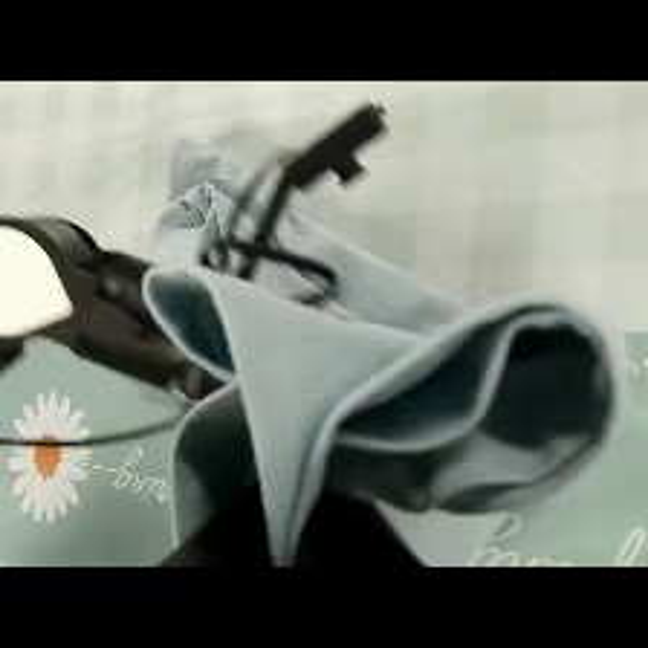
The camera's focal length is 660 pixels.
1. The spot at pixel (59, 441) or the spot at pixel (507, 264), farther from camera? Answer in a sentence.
Between the spot at pixel (59, 441) and the spot at pixel (507, 264), the more distant from the lens is the spot at pixel (59, 441).
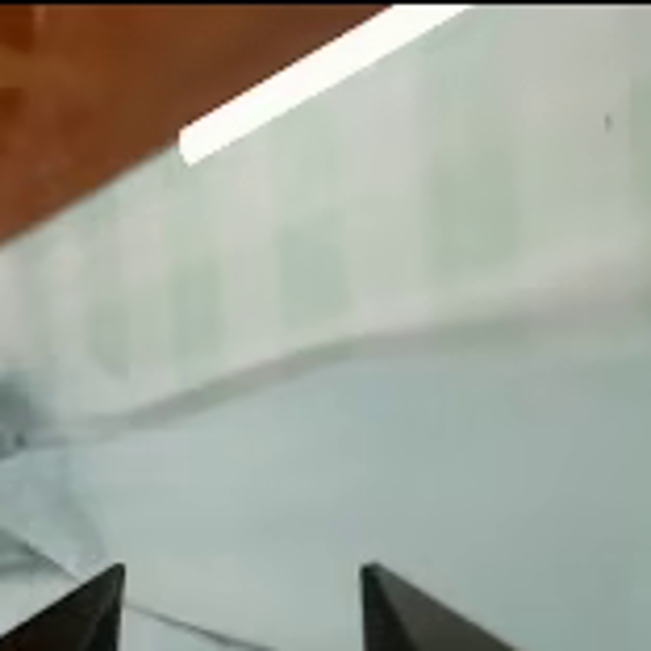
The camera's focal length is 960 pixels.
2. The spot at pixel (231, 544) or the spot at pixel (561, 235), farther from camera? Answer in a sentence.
Between the spot at pixel (231, 544) and the spot at pixel (561, 235), the more distant from the lens is the spot at pixel (231, 544).
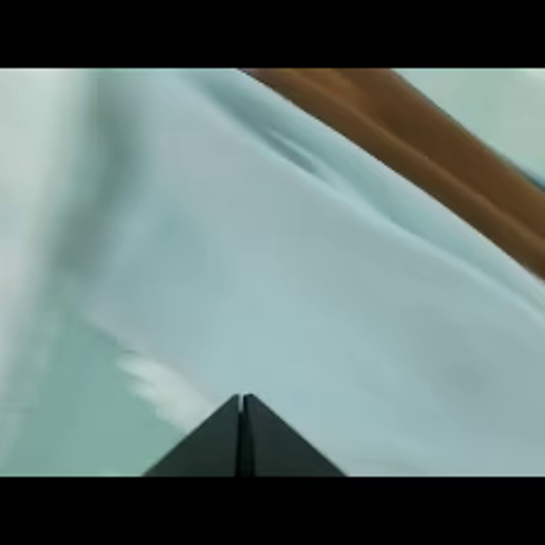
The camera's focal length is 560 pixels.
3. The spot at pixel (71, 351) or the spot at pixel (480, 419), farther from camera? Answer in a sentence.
Between the spot at pixel (71, 351) and the spot at pixel (480, 419), the more distant from the lens is the spot at pixel (71, 351).
